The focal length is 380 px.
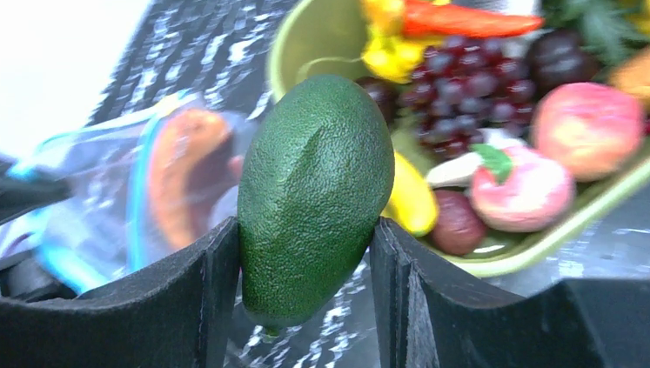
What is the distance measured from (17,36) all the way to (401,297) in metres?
0.769

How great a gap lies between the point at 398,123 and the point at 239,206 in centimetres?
31.5

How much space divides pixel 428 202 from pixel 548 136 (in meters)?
0.109

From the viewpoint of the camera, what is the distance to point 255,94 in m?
0.545

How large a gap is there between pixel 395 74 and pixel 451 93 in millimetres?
85

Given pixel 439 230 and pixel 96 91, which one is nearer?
pixel 439 230

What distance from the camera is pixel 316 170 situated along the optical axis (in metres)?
0.118

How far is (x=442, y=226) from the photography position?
326mm

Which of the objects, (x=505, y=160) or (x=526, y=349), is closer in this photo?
(x=526, y=349)

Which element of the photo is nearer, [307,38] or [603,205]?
[603,205]

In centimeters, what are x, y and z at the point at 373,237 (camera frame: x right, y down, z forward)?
(1.7, 1.8, 12.8)

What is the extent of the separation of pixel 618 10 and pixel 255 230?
0.370 meters

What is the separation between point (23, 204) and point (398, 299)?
28.8cm

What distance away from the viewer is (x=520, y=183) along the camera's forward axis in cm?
28.3

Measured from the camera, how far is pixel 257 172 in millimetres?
125

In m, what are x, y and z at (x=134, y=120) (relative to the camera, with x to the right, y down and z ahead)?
(-0.122, -0.041, 0.242)

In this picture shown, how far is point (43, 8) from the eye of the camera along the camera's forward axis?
0.605 metres

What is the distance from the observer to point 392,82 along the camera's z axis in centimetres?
39.0

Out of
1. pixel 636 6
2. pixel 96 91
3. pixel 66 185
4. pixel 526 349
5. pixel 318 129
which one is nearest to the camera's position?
pixel 526 349

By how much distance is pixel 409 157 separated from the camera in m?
0.405

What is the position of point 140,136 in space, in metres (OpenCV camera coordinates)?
(-0.118, -0.031, 0.241)

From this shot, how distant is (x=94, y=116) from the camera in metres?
0.681

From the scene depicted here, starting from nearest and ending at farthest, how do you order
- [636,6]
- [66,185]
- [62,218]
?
[66,185], [62,218], [636,6]
